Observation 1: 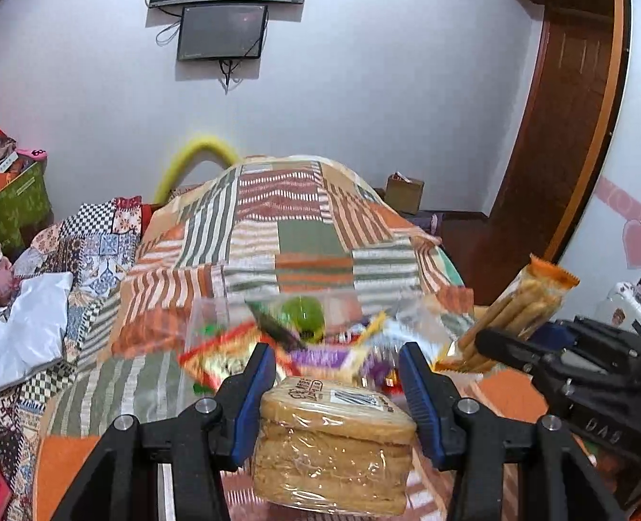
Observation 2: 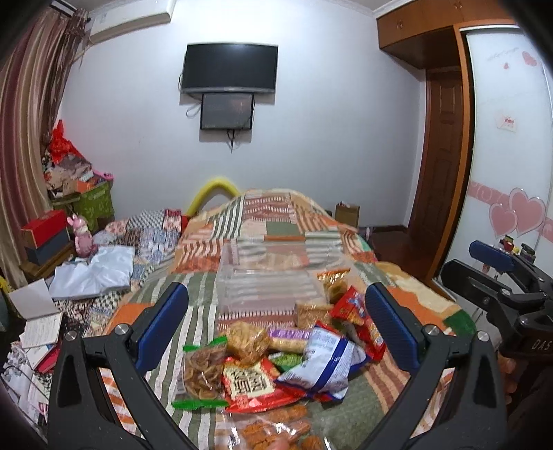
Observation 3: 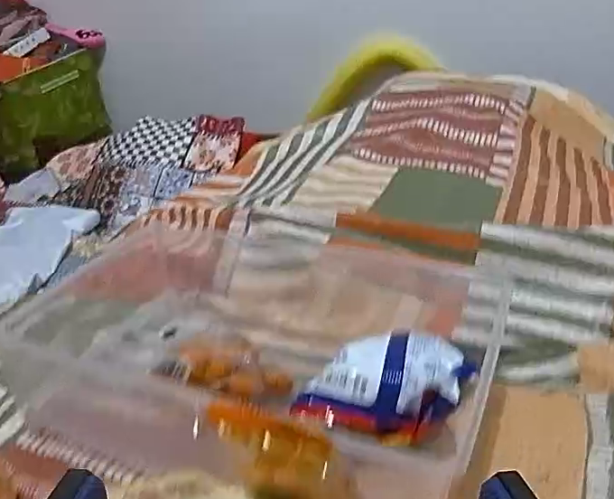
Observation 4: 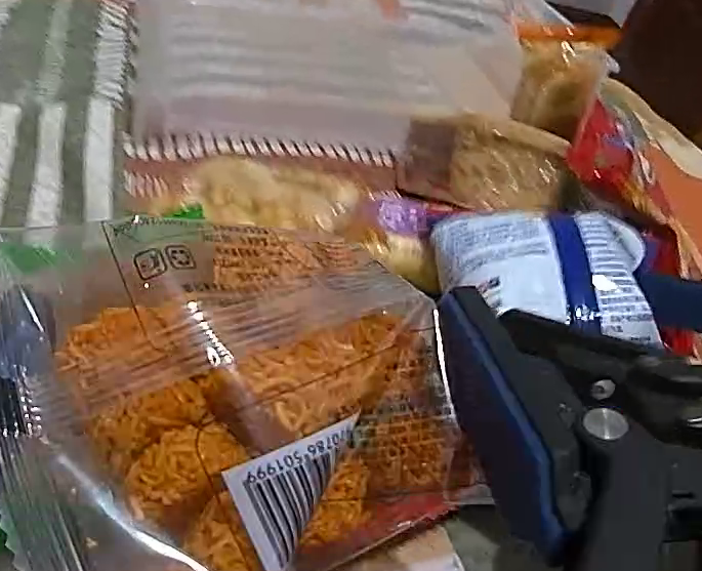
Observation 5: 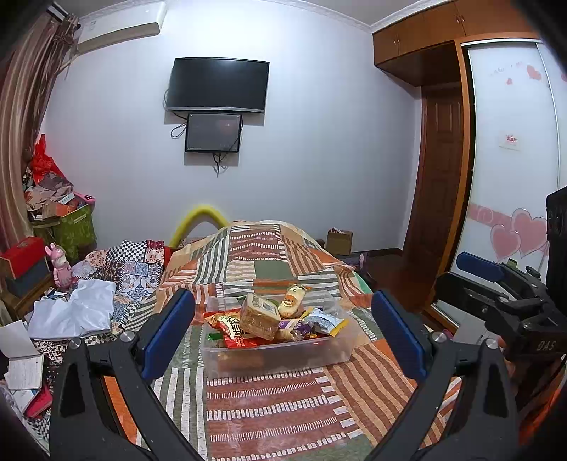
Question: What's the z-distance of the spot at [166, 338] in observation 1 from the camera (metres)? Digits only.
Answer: 0.34

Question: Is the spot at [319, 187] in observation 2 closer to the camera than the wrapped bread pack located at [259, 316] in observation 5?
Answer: no

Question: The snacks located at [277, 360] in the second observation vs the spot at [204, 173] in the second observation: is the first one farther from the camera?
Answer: no

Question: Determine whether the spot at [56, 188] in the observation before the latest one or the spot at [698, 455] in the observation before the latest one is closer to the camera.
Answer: spot at [698, 455] in the observation before the latest one

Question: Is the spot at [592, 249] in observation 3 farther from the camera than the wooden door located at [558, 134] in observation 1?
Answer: no

